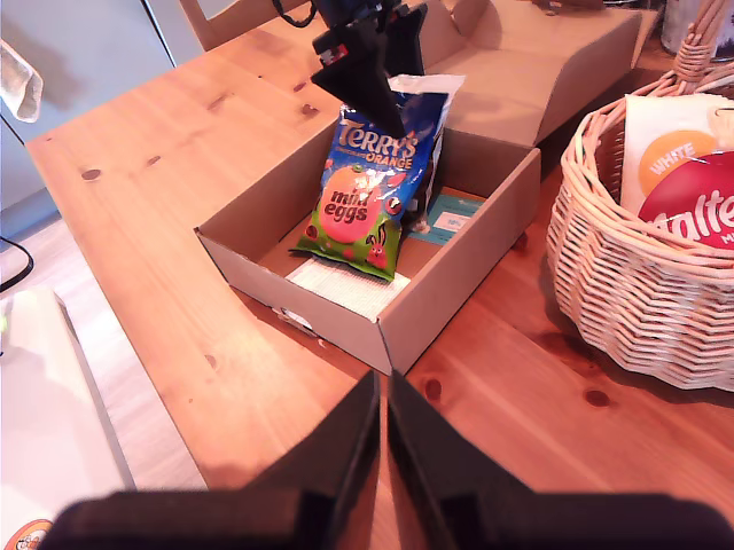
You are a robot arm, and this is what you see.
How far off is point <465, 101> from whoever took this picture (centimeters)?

Looks like 49.1 centimeters.

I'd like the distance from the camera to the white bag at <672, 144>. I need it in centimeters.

The white bag at <672, 144> sits about 31.3 centimeters away.

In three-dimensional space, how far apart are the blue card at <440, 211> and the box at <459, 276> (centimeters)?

Straight line: 12.3 centimeters.

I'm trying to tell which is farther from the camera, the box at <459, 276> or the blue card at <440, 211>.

Farther: the blue card

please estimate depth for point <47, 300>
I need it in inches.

19.4 inches, roughly.

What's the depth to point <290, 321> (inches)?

It's roughly 16.1 inches from the lens.

